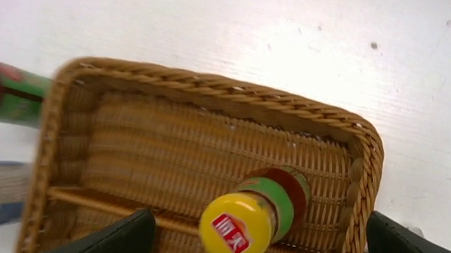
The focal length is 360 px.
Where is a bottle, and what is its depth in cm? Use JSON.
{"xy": [14, 92], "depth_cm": 29.9}
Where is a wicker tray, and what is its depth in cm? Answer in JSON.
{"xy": [138, 135], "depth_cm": 35.7}
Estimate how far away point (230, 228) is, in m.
0.158
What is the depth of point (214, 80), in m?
0.297
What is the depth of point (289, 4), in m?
0.349
